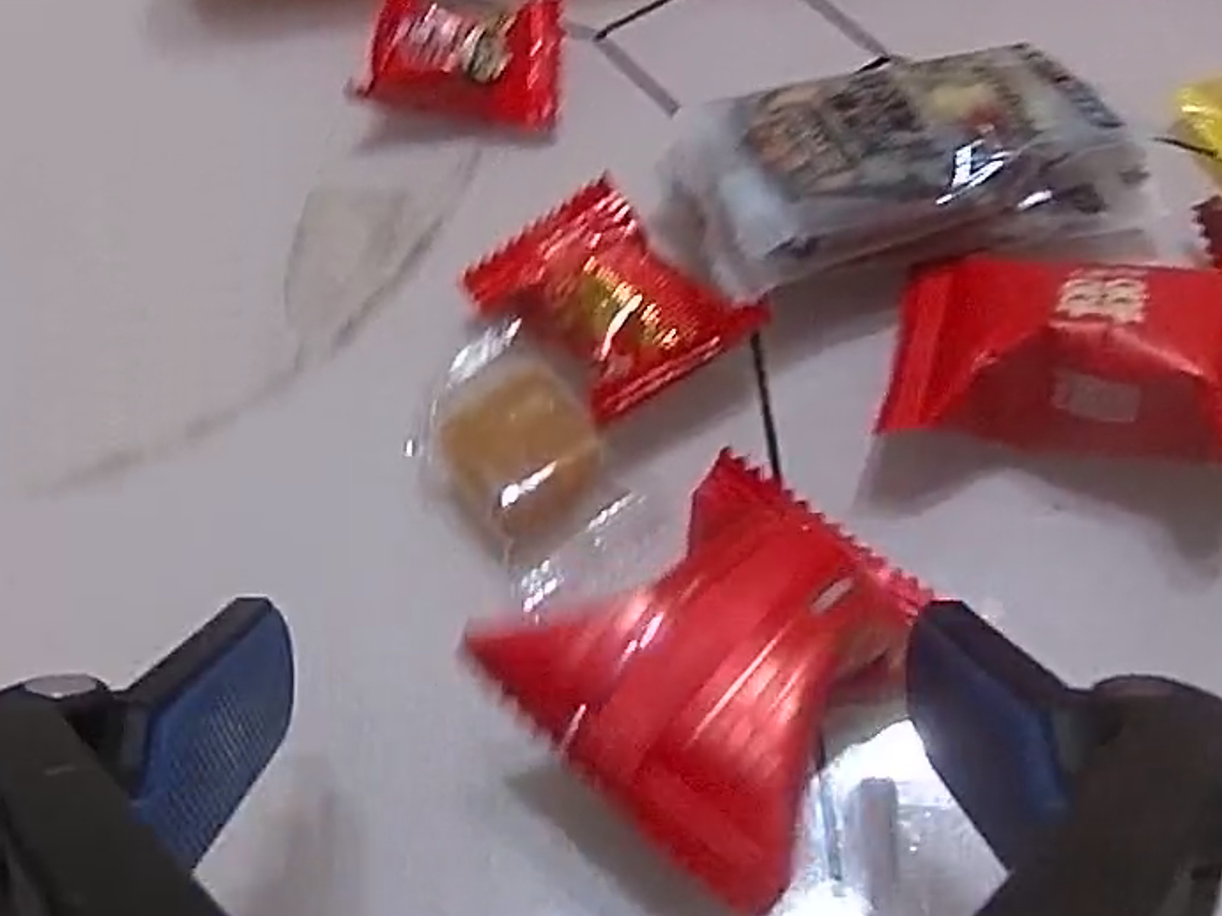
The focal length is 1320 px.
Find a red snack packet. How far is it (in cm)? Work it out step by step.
Pixel: (688, 687)
Edges: (602, 791), (819, 517)
Apparent span = √((819 − 602)² + (791 − 517)²) = 350 px
Actual span ≈ 4.6 cm
Depth = focal length × actual span / apparent span = 1320 × 4.6 / 350 = 17.3 cm
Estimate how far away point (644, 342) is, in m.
0.216
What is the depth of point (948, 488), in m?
0.216
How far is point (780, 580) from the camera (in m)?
0.166
